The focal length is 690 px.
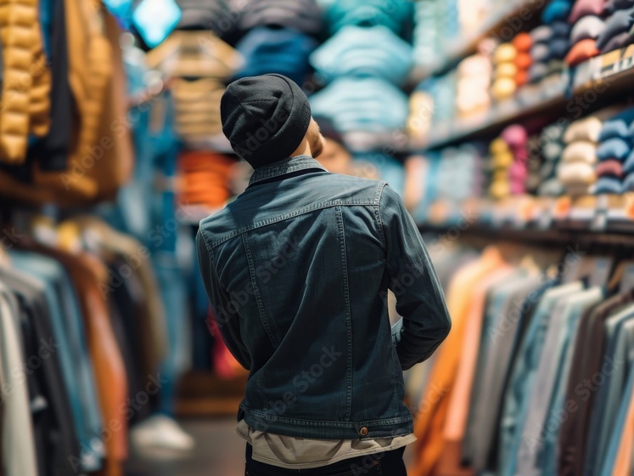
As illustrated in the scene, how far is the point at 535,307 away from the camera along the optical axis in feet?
7.90

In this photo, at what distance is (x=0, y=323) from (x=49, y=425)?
46 centimetres

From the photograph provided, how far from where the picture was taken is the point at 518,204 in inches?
113

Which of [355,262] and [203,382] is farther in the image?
[203,382]

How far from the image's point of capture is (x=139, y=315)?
387 centimetres

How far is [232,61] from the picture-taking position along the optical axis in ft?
14.7

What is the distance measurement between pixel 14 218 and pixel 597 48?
2.47 metres

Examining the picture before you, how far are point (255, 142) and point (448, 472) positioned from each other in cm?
197

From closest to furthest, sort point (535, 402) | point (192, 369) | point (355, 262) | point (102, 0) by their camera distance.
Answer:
point (355, 262)
point (535, 402)
point (102, 0)
point (192, 369)

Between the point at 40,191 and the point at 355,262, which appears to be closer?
the point at 355,262

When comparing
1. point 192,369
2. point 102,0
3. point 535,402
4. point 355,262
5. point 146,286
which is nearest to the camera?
point 355,262

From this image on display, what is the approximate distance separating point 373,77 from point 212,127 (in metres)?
1.08

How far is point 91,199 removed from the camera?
3.44 meters

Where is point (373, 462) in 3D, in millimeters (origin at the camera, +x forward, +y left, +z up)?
(1358, -112, -442)

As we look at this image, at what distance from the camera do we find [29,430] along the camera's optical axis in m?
2.18

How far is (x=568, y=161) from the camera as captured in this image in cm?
245

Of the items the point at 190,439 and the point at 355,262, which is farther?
the point at 190,439

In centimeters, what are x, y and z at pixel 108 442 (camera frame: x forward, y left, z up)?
(292, 88, -86)

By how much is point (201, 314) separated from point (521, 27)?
271 cm

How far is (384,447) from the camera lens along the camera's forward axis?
4.43 feet

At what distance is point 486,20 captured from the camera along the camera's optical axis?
10.1ft

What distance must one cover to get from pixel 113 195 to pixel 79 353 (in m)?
0.95

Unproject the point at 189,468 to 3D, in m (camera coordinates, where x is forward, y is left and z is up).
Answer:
(3.64, 0.67, -1.21)
